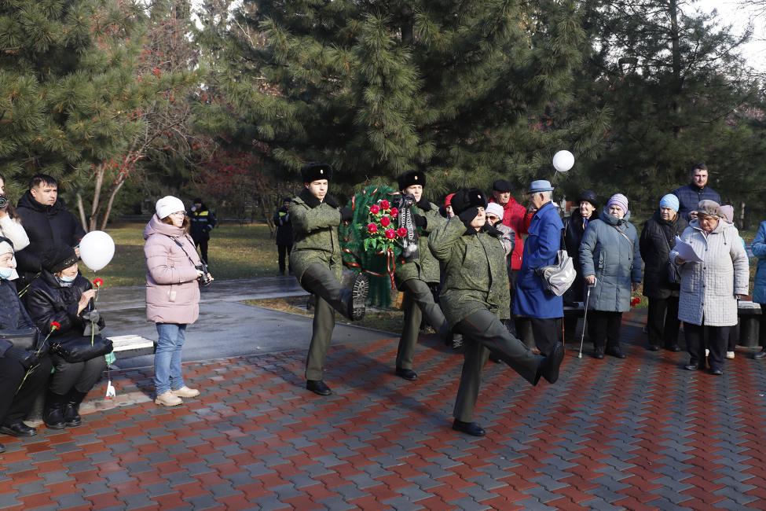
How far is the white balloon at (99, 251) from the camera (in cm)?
670.7
